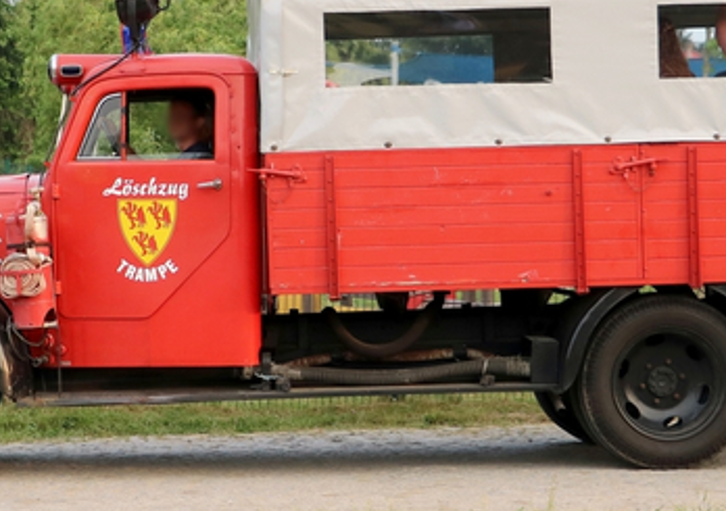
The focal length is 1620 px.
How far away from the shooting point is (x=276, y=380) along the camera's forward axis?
9916mm

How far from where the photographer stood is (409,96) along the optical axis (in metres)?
9.78

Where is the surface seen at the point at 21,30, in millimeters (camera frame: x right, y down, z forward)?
(-11478, -7582, 54160)

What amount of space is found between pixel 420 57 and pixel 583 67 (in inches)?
39.2

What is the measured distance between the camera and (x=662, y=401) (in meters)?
10.2

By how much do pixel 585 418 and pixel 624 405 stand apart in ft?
0.87

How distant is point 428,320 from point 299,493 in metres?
1.63

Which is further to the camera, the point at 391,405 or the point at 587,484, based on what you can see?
the point at 391,405

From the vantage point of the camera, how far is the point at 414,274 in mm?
9764

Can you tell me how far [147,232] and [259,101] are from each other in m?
1.07

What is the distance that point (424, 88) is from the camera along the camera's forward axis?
9.79 m

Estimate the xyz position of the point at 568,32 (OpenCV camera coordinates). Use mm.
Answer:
(1254, -1362, 9864)

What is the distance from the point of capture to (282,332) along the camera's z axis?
1025cm

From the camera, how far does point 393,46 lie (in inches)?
386

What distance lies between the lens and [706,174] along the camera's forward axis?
9.91 meters

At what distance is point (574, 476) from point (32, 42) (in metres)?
35.5

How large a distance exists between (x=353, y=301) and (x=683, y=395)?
2.17m

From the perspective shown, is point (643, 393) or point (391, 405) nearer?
point (643, 393)

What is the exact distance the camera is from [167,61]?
32.8 ft

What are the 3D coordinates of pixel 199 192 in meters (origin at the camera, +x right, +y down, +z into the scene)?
(-1.00, -0.38, 9.83)
